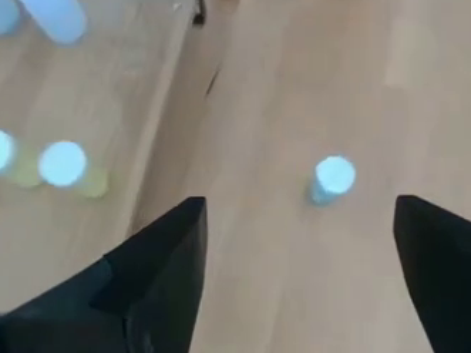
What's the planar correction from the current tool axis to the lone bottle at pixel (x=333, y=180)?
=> 42mm to the right, 78mm down
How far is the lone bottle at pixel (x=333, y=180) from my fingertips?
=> about 209mm
